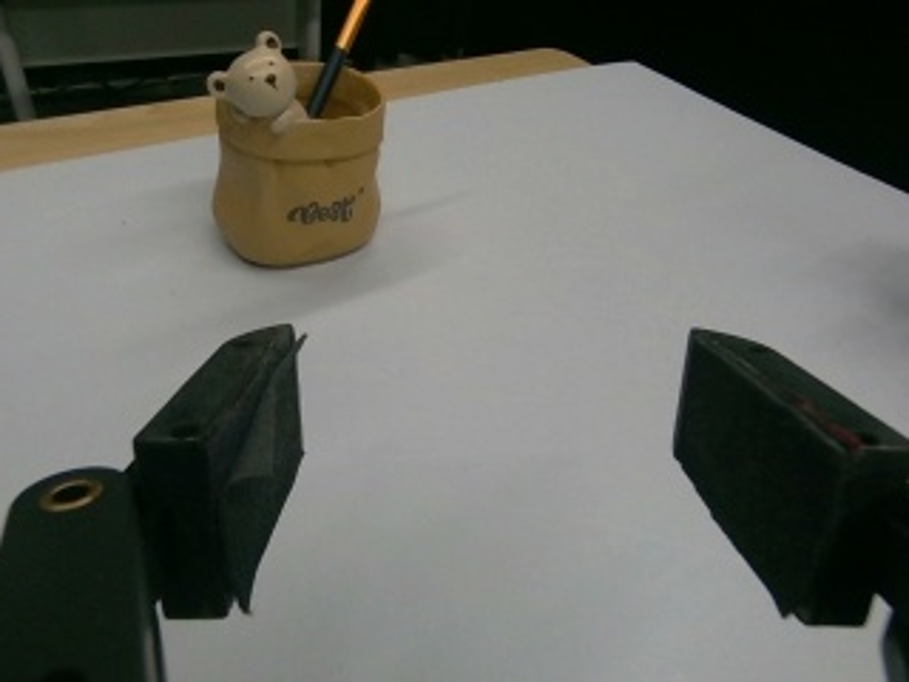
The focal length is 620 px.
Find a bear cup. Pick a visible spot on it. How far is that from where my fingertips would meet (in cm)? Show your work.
Where the fingertips would meet: pixel (481, 382), depth ≈ 11.4 cm
Bear cup: pixel (296, 180), depth ≈ 28.0 cm
Forward = object depth - fingertip depth = 28.0 - 11.4 = 16.6 cm
Right of the fingertips ≈ -7.0 cm
Down from the fingertips ≈ -8.1 cm
Straight-line distance = sqrt(forward^2 + right^2 + down^2) = sqrt(16.6^2 + (-7.0)^2 + (-8.1)^2) = 19.8 cm
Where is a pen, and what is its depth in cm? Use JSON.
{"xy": [333, 63], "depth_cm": 30.4}
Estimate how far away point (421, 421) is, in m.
0.256
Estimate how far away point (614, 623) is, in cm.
20.6
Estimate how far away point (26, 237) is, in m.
0.303
